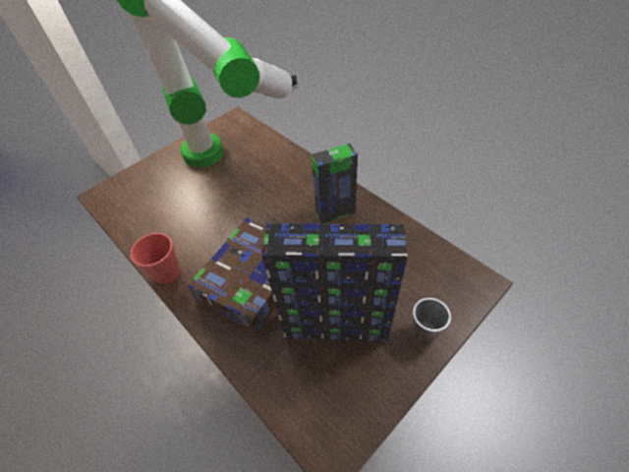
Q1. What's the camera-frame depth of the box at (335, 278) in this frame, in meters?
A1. 0.58

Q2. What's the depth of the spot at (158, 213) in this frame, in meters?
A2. 0.99

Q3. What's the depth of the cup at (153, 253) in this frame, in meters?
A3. 0.86

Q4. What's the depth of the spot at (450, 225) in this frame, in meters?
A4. 1.75

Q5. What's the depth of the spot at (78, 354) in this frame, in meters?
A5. 1.47

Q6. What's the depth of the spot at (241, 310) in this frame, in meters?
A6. 0.74

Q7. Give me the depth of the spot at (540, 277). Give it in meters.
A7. 1.56

